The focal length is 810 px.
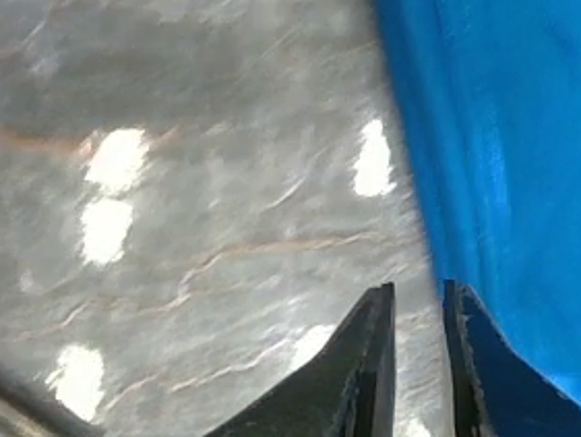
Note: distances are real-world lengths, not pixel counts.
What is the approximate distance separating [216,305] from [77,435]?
44 millimetres

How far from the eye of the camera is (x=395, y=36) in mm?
176

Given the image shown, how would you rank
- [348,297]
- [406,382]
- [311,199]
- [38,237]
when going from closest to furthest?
[38,237] → [311,199] → [348,297] → [406,382]

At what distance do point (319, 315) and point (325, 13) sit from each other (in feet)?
0.266

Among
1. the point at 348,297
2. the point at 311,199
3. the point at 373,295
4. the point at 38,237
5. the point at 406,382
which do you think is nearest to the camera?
the point at 373,295

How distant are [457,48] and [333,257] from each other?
0.200 ft

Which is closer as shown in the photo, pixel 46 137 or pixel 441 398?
pixel 46 137

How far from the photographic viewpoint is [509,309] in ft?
0.759

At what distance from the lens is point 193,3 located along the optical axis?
0.514 feet

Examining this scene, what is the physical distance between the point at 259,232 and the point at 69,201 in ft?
0.142

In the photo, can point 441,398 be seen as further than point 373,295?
Yes

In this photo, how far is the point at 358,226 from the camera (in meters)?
0.203

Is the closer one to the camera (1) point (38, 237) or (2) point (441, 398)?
(1) point (38, 237)

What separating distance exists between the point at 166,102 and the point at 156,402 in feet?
0.258

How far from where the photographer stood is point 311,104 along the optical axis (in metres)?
0.179

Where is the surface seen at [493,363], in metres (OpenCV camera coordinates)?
(0.026, 0.019, 0.104)

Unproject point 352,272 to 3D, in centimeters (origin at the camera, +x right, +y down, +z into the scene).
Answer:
(1.6, 1.4, 21.0)

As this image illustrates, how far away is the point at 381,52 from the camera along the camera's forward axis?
17.9 cm

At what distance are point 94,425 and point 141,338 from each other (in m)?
0.026

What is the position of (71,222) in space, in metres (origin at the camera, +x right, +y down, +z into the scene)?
(-0.043, 0.001, 0.171)

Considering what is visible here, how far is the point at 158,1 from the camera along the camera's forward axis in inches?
6.06

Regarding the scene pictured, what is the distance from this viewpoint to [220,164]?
17.7 centimetres

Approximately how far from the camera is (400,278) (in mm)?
219
